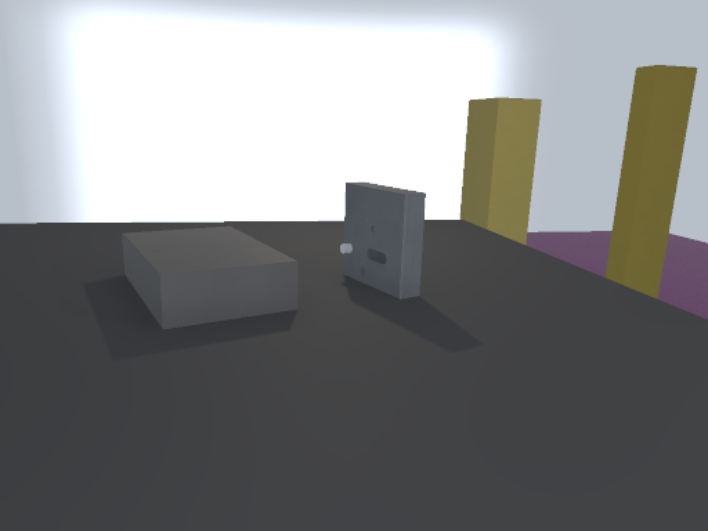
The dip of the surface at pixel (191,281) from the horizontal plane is 90°.
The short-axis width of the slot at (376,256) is 0.6 inches.
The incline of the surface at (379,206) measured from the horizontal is 90°.
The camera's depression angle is 14°.
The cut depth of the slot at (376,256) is 0.7 inches.
